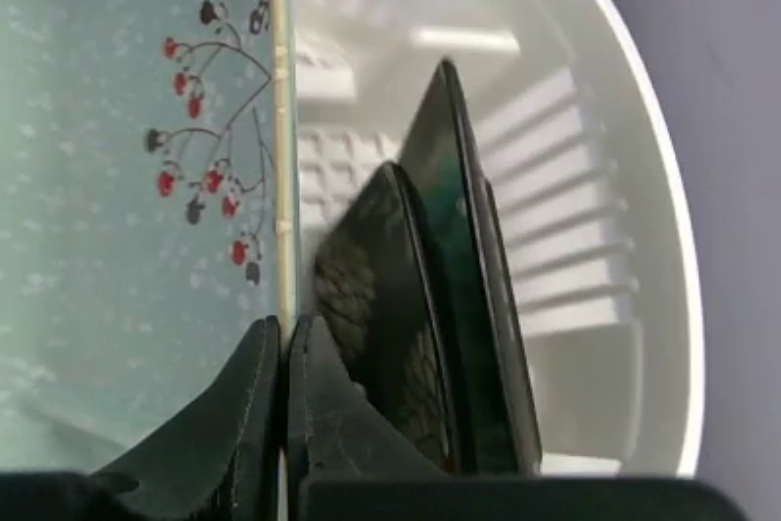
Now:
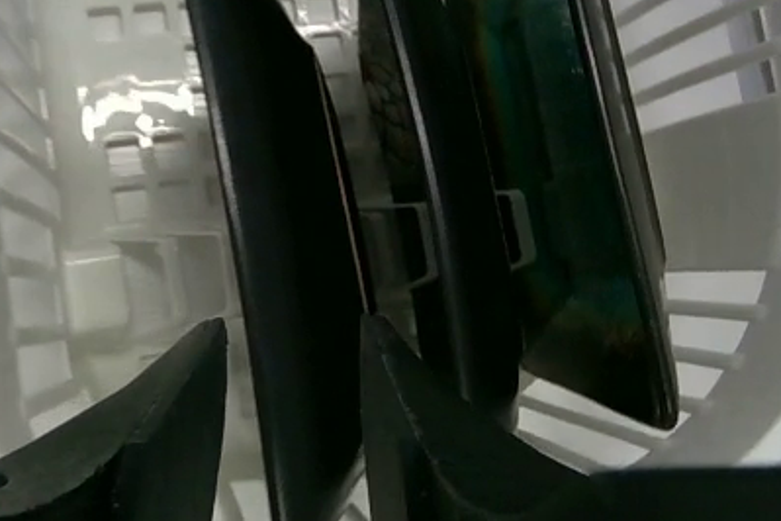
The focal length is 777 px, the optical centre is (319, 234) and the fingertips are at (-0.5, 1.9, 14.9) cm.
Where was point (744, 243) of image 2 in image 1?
[603, 439]
